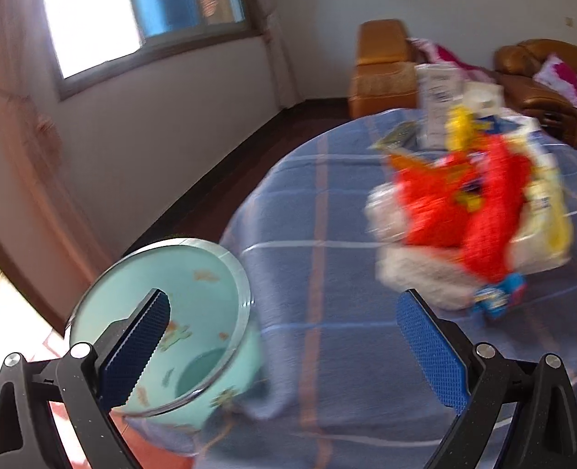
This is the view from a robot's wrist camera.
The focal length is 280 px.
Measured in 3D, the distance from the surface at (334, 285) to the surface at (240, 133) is 193.4 cm.
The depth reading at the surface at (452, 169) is 20.0 cm.
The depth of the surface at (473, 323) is 16.9 cm.
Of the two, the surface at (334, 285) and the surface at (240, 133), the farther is the surface at (240, 133).
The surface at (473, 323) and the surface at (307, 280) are 13.9 cm apart.
